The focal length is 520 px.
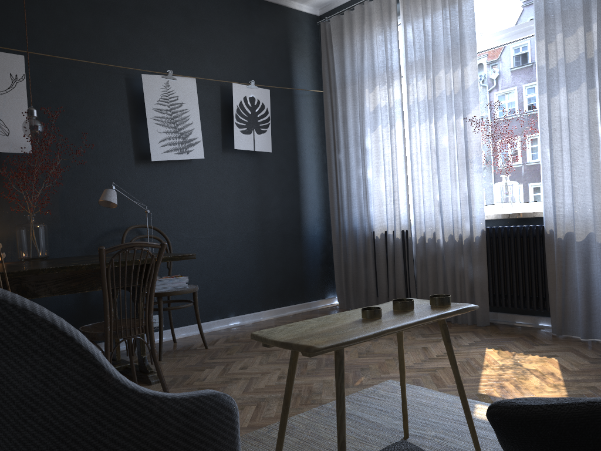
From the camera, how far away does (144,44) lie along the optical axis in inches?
160

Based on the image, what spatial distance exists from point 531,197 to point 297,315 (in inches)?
88.4

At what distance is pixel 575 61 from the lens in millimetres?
3290

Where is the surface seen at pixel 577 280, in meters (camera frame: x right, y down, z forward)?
(1.78, 0.30, 3.35)

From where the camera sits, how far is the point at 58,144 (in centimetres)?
337

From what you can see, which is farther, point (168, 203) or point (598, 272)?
point (168, 203)

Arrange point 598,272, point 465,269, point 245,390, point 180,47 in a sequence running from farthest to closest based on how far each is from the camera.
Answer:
point 180,47 → point 465,269 → point 598,272 → point 245,390

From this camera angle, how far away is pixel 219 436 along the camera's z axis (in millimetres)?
903

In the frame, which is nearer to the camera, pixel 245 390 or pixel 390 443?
pixel 390 443

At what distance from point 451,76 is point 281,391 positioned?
107 inches

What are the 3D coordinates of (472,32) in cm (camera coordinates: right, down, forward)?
(127, -149, 386)

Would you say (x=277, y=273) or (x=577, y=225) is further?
(x=277, y=273)

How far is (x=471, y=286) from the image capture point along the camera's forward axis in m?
3.97

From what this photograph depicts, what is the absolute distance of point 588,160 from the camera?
330 centimetres

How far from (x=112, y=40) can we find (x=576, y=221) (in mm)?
3497

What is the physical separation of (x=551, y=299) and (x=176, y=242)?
2.80 meters

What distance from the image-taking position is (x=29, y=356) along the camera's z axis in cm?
78

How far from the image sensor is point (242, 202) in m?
4.62

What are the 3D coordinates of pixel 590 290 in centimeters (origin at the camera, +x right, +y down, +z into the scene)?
(185, 36, 332)

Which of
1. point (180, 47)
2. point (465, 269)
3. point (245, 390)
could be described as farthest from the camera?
point (180, 47)

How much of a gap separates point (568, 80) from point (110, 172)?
3206 millimetres

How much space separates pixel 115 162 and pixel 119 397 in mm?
3356

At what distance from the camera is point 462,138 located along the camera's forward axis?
3935 mm
